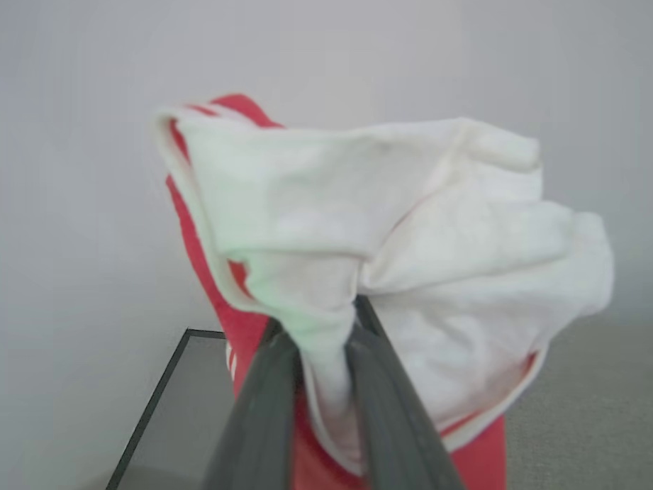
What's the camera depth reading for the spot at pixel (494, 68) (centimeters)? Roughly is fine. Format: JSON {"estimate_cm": 31}
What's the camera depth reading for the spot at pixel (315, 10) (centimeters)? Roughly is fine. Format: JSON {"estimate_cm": 31}
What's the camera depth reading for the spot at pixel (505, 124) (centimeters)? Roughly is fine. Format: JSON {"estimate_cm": 34}
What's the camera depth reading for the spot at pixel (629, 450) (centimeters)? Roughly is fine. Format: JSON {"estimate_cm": 28}
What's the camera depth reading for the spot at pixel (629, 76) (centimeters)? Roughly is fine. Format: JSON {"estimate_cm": 29}
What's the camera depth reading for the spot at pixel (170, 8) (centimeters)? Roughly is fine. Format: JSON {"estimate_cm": 32}
